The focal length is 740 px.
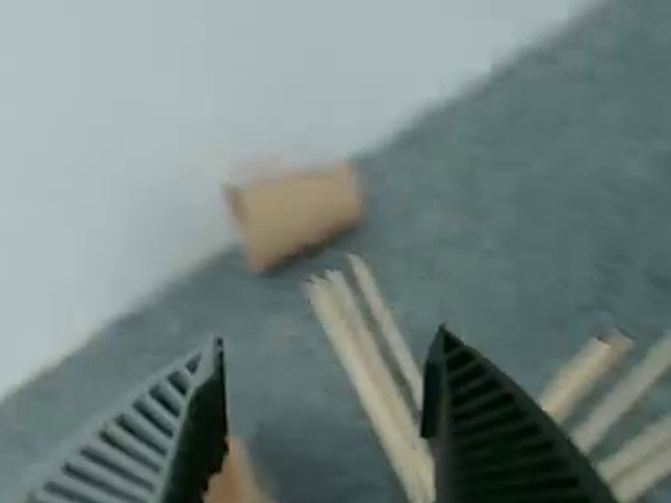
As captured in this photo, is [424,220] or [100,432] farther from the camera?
[424,220]

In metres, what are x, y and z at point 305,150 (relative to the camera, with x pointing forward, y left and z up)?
(0.576, 0.024, 0.079)

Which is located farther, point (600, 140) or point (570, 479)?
point (600, 140)

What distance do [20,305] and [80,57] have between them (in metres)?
0.177

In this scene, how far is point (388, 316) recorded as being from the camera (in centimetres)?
40.1

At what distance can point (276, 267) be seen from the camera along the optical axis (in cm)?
43.8

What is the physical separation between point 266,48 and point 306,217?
0.485 ft

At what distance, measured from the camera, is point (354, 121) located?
59.0 cm

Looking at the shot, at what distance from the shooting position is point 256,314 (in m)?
0.415

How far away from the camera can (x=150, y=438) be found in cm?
10.1

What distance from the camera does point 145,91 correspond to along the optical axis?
491 mm

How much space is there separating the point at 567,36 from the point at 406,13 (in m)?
0.121

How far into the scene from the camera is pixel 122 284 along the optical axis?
0.537 meters

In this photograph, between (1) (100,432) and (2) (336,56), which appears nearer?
(1) (100,432)

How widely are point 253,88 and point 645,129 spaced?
26.3cm

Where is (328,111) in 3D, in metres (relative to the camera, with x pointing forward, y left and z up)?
(0.576, 0.006, 0.110)

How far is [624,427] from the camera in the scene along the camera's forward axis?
13.90 inches

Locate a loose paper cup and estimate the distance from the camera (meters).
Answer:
(293, 212), 0.449 meters
